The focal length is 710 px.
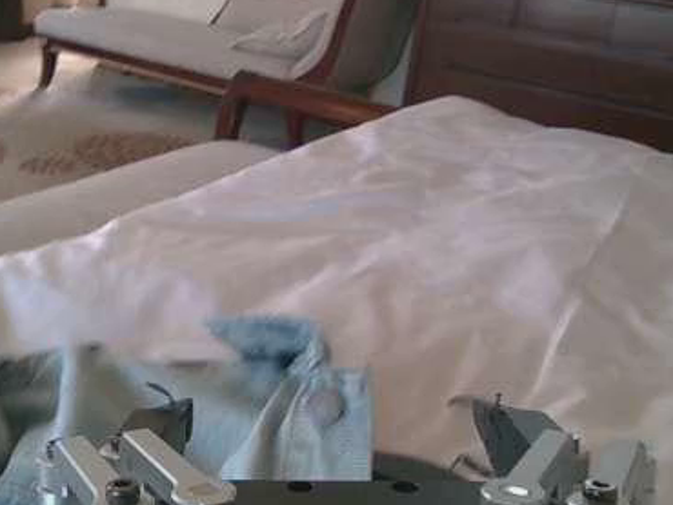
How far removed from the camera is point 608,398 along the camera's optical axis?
1.751ft

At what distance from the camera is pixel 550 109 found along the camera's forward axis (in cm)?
266.0

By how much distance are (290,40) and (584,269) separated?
2305mm

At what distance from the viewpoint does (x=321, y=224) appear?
2.518 ft

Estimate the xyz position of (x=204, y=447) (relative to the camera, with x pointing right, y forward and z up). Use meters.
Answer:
(-0.066, 0.353, -0.098)

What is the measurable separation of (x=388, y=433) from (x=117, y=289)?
9.68 inches

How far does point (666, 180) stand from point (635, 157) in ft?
0.304

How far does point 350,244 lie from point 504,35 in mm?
2170

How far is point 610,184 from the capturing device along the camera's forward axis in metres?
1.028

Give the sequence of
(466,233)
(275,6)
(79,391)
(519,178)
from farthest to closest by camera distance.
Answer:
1. (275,6)
2. (519,178)
3. (466,233)
4. (79,391)

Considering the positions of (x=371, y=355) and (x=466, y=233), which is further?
(x=466, y=233)

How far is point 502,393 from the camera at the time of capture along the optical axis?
524mm

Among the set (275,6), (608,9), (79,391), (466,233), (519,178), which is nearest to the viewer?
(79,391)

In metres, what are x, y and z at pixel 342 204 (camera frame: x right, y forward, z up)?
(0.007, 0.826, 0.056)

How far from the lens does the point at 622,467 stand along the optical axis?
140 mm

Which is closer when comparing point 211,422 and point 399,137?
point 211,422

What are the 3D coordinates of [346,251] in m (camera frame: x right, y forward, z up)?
(0.009, 0.711, 0.001)

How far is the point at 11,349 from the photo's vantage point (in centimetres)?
48.2

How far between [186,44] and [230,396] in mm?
2846

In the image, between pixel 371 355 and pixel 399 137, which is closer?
pixel 371 355

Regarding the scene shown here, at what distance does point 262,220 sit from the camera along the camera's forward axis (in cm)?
75.4

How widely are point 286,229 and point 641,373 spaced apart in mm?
359

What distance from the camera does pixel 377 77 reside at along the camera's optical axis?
306.3cm
